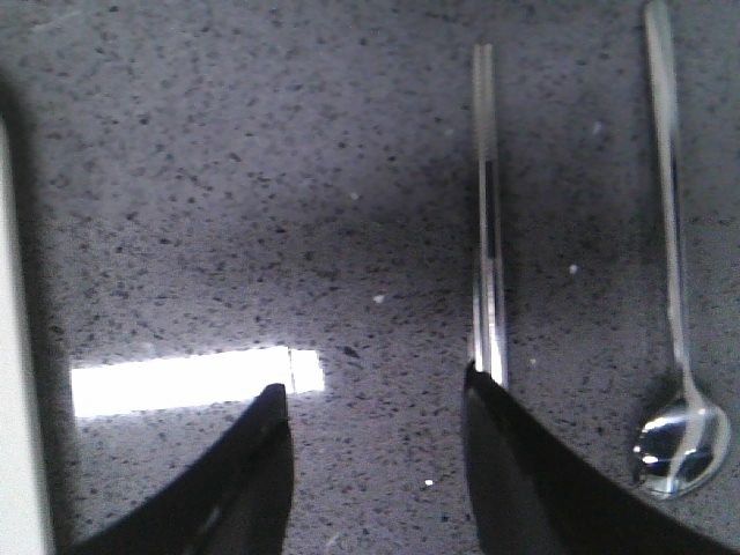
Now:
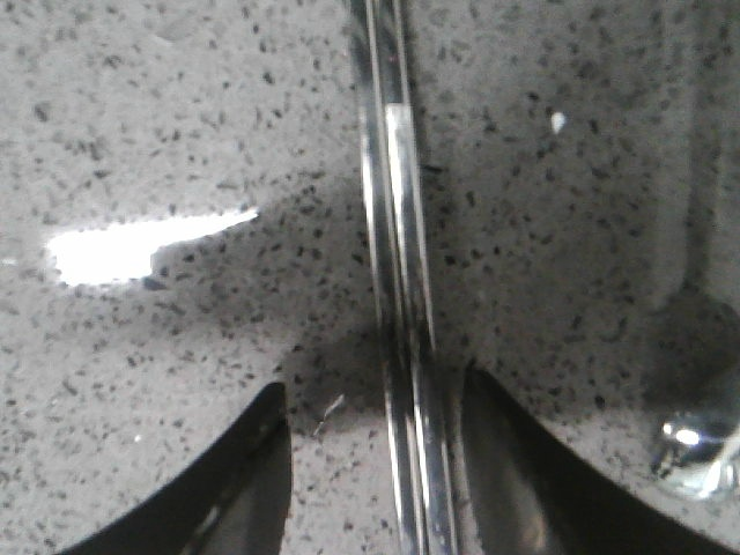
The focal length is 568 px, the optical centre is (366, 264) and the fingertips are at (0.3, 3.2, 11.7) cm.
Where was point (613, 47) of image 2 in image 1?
[599, 234]
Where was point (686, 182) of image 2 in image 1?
[640, 302]
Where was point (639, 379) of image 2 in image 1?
[623, 417]
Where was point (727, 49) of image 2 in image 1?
[657, 237]
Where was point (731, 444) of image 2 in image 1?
[676, 459]
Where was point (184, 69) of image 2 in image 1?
[385, 238]
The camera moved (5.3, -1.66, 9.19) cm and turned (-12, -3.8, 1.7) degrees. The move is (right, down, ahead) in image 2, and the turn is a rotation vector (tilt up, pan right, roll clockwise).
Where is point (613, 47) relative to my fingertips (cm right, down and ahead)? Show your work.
Match in image 1: (599, 234)
Lens distortion: small
With the camera's turn undone = (599, 234) rotated by (12, 3.8, -1.7) degrees = (651, 101)
Parallax in y = 101 - 47 = 54 px
Pixels from centre = 101 - 264 = -163 px
Depth = (focal length * move down - pixels from centre * move ahead) / parallax = (568 * (-1.66) - (-163) * 9.19) / 54 = (-942.88 - (-1497.97)) / 54 = 555.09 / 54 = 10.3 cm
Right of the camera = (x - centre x) * depth / focal length = (613 - 366) * 10.3 / 568 = 4.5 cm
Down from the camera = (y - centre y) * depth / focal length = (47 - 264) * 10.3 / 568 = -3.9 cm
From the fingertips = (right, down, depth) - fingertips = (4.5, -3.9, 10.3) - (0.3, 3.2, 11.7) = (4.2, -7.1, -1.4) cm
Would closing now pinch that exact spot? no
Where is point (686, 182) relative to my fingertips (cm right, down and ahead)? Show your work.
Match in image 1: (640, 302)
Lens distortion: small, but the parallax is too slight for a reliable depth
Depth: about 11.3 cm
Right of the camera = (x - centre x) * depth / focal length = (686 - 366) * 11.3 / 568 = 6.4 cm
Down from the camera = (y - centre y) * depth / focal length = (182 - 264) * 11.3 / 568 = -1.6 cm
From the fingertips = (right, down, depth) - fingertips = (6.4, -1.6, 11.3) - (0.3, 3.2, 11.7) = (6.1, -4.8, -0.4) cm
Would closing now pinch that exact spot? no
